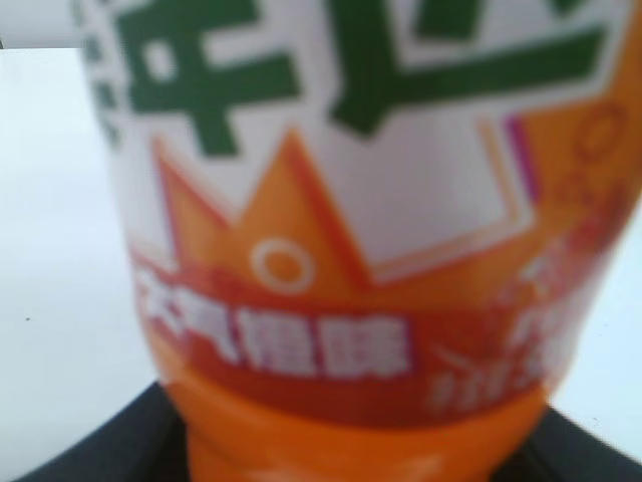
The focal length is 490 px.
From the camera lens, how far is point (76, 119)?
34.4 cm

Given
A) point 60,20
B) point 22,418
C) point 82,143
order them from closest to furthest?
point 22,418, point 82,143, point 60,20

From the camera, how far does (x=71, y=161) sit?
0.969 feet

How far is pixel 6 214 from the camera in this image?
248 mm

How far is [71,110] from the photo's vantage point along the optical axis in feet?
1.171

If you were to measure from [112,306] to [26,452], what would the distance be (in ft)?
0.201

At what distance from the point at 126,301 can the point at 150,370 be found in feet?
0.127

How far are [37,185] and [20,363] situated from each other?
0.428 ft

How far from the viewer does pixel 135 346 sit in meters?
0.180

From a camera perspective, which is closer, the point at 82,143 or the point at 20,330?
the point at 20,330

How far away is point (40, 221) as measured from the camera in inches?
9.60

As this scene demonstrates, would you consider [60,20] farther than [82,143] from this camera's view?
Yes

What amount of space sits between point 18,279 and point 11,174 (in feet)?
0.330

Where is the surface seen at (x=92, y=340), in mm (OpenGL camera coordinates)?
(-84, -43, -183)

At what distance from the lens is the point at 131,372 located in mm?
172

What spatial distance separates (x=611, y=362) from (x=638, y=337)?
0.061 feet

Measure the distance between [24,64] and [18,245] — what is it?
0.951ft

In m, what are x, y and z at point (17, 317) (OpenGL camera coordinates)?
(-0.116, -0.036, -0.191)

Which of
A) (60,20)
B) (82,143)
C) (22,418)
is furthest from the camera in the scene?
(60,20)

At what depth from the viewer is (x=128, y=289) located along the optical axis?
0.673ft

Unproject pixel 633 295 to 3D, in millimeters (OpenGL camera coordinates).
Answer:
(128, -29, -204)

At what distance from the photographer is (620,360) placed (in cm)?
17.6
